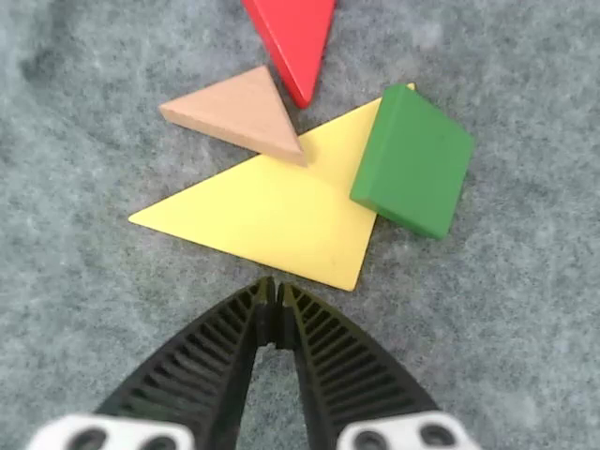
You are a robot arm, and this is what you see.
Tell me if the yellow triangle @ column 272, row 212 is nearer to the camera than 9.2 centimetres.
No
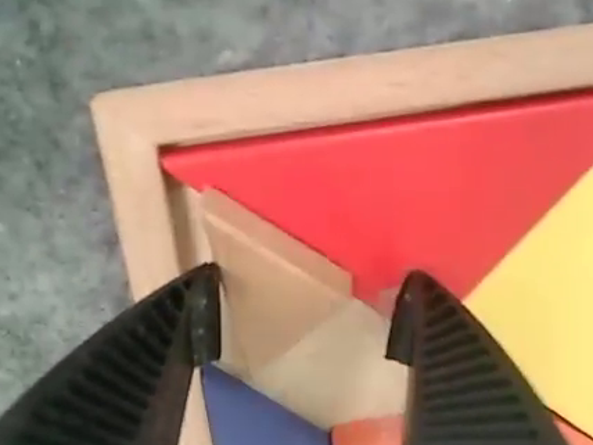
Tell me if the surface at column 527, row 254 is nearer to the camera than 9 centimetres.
No
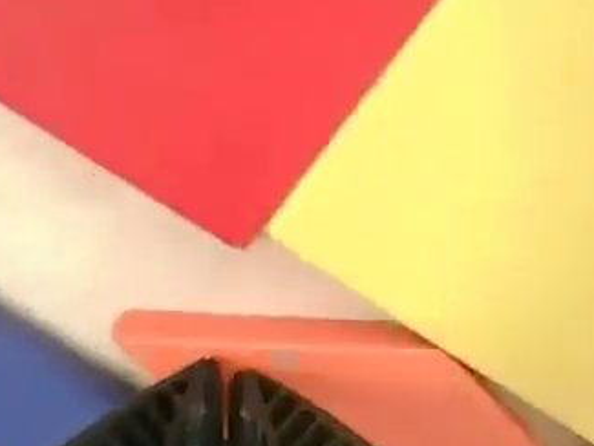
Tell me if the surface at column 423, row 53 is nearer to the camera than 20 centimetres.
Yes
